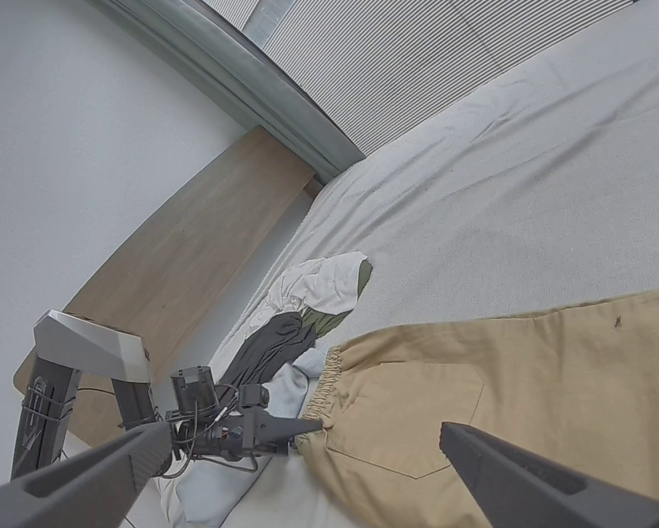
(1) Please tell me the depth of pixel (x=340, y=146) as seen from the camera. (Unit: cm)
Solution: 133.7
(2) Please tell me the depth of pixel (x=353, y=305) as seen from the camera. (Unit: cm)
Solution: 53.7
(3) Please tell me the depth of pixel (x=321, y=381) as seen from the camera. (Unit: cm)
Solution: 37.4
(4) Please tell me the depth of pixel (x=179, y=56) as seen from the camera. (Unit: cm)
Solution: 116.2
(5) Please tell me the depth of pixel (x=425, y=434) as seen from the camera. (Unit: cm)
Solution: 22.4
